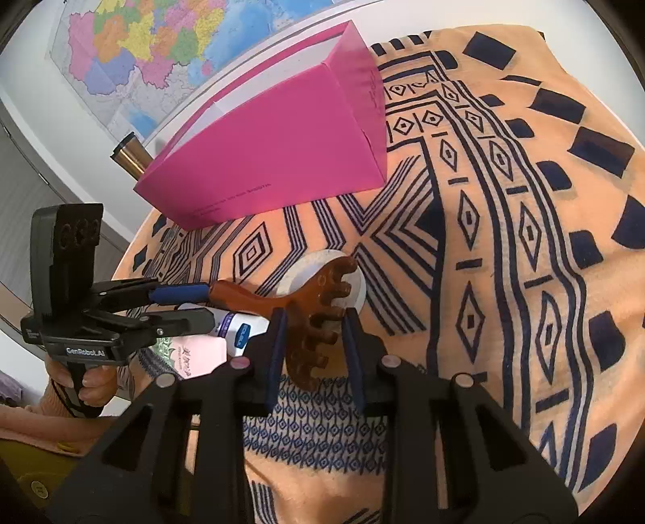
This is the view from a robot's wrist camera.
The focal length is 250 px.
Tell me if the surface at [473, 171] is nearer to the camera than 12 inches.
yes
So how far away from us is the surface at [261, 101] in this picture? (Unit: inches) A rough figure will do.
5 inches
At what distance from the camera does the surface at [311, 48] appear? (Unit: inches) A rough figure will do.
10 inches
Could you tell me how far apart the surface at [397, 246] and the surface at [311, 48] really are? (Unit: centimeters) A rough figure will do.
31 centimeters
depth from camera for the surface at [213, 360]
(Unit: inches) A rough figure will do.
6 inches
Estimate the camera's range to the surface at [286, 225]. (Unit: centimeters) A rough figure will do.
21 centimeters
